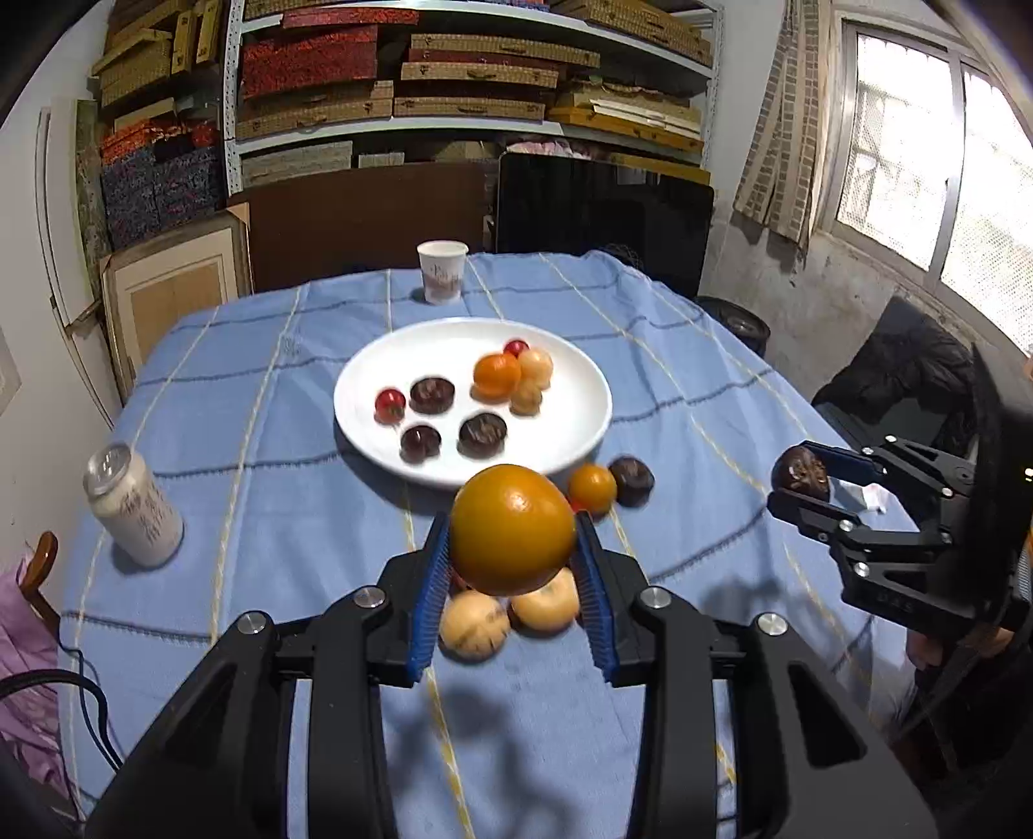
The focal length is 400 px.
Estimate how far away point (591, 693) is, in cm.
19.8
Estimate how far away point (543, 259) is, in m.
0.744
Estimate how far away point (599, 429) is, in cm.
32.2
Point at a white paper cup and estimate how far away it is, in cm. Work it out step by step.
Pixel: (443, 272)
Endpoints: (421, 274), (464, 269)
Span in pixels = √((464 - 421)² + (274 - 269)²) = 43 px
Actual span ≈ 6.1 cm
Depth = focal length × actual span / span in pixels = 400 × 6.1 / 43 = 56.7 cm
